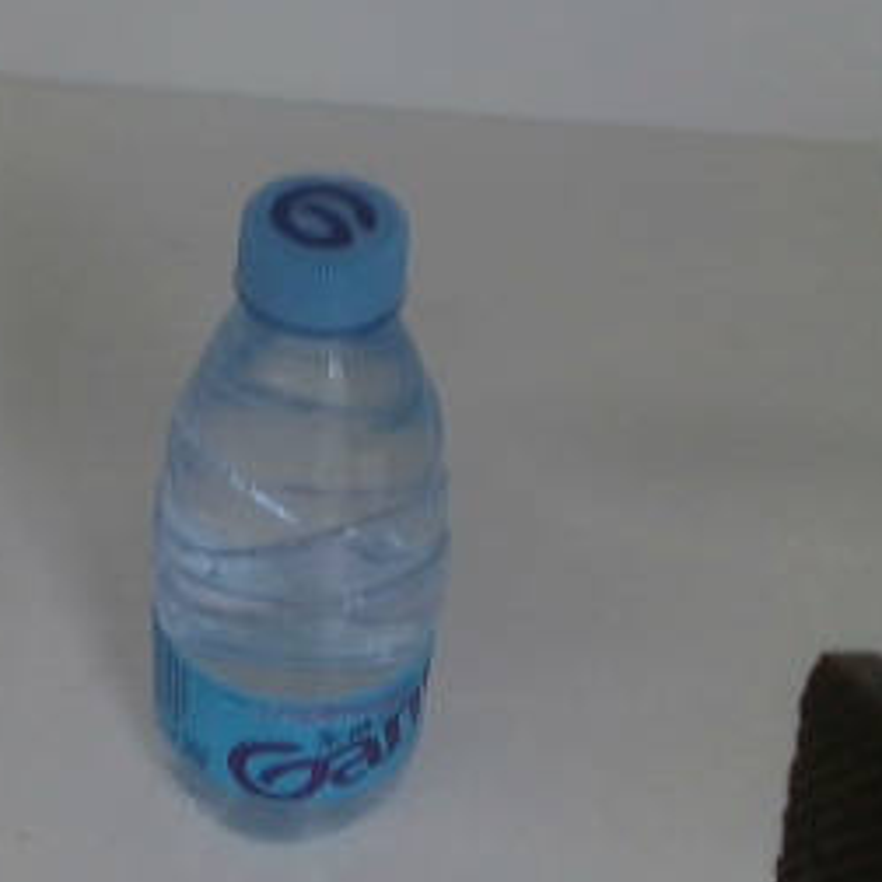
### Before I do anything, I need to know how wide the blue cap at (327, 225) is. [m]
0.030 meters

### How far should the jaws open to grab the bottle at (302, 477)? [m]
0.058 meters

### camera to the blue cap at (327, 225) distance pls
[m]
0.289 meters

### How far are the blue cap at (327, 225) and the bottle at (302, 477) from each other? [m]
0.049 meters

